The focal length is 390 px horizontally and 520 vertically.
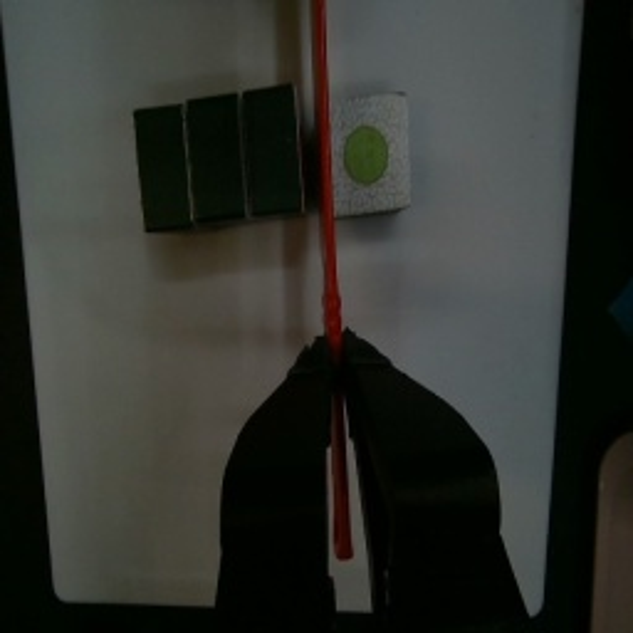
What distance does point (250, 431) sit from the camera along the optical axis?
0.086 m

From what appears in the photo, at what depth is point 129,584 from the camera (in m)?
0.210

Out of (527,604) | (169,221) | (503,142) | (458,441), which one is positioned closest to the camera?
(458,441)

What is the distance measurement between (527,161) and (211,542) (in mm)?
209

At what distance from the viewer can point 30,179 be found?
181 millimetres

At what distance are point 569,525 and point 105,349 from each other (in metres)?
0.243

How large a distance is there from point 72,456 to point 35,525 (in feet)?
0.130

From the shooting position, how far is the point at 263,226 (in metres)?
0.180

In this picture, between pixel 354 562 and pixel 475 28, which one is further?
pixel 354 562

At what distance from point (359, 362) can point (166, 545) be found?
6.09 inches

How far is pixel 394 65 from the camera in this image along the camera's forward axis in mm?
167

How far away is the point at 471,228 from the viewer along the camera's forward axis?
0.575 ft

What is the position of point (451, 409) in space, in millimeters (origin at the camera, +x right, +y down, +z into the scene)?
(30, 16, 87)

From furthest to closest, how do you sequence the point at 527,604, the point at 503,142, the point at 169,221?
the point at 527,604
the point at 503,142
the point at 169,221

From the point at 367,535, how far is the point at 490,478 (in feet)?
0.150

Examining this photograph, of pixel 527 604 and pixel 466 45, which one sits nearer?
pixel 466 45

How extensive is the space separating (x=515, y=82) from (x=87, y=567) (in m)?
0.281

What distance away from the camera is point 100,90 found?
174 mm

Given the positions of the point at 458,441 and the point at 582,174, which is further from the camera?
the point at 582,174

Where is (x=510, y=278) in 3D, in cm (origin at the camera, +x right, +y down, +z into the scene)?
(8.8, -1.4, 17.8)

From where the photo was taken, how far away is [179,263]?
184mm

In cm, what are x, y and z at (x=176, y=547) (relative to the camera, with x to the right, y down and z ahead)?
(-7.6, 9.2, 20.6)

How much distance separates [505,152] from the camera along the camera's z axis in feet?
0.558
